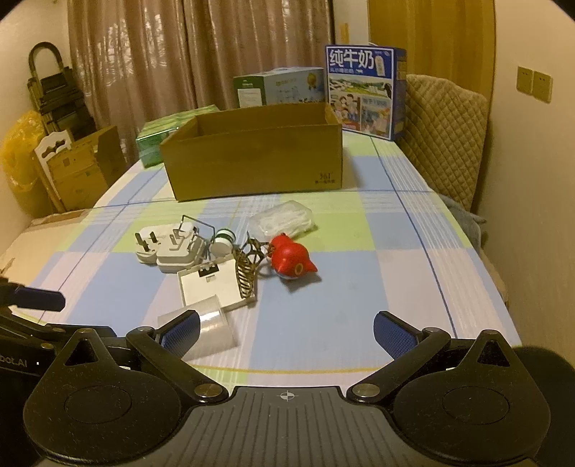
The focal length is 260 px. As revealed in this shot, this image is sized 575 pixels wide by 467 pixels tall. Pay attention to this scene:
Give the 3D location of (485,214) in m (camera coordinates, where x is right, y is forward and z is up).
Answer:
(0.796, 0.857, 0.138)

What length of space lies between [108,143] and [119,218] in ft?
3.13

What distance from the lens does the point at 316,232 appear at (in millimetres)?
404

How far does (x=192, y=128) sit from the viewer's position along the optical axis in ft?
1.87

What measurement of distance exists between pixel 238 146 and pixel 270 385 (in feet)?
1.24

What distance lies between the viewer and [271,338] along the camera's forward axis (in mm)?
272

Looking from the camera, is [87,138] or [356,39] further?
[87,138]

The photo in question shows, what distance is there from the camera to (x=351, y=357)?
0.807 feet

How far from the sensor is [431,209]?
16.83 inches

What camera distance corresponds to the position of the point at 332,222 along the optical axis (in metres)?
0.42

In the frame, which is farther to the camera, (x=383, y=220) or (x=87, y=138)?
(x=87, y=138)

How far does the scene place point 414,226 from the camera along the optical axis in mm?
398

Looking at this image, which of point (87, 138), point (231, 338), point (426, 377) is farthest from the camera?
point (87, 138)

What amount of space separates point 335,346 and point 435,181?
0.84m

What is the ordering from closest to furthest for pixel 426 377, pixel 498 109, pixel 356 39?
pixel 426 377 < pixel 498 109 < pixel 356 39

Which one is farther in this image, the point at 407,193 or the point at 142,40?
the point at 142,40

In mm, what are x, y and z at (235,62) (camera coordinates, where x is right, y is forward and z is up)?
(-324, 1368, 1163)

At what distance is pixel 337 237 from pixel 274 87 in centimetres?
47.5

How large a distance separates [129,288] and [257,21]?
1.62 meters

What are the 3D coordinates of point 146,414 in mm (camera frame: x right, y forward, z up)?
(-30, 44, -35)

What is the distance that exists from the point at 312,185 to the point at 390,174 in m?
0.19

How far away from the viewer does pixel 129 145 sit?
168.1 cm

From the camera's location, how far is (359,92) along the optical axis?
663 mm
